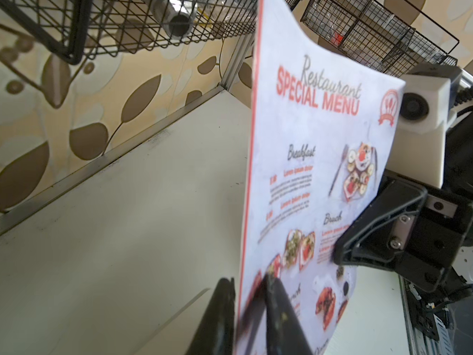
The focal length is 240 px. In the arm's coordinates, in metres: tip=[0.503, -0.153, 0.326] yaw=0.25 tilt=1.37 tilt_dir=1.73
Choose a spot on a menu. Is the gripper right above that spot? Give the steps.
Menu: pixel (326, 103)
Going straight down, the gripper lands at: (250, 289)
Error right in the picture ≈ 0.008 m
Error up in the picture ≈ 0.051 m
Picture right, in the arm's axes = (cos(yaw), sin(yaw)) = (cos(0.25), sin(0.25)) = (0.969, 0.247)
Picture up, in the arm's axes = (-sin(yaw), cos(yaw)) = (-0.247, 0.969)
Move = error right × picture right + error up × picture up = 0.008 × (0.969, 0.247) + 0.051 × (-0.247, 0.969) = (-0.005, 0.051) m
Goal = tip + move = (0.503, -0.153) + (-0.005, 0.051) = (0.498, -0.102) m
Distance to move = √((-0.005)² + 0.051²) = 0.051 m
Lined up (within 0.02 m)? 0.051 ≥ 0.02, so no
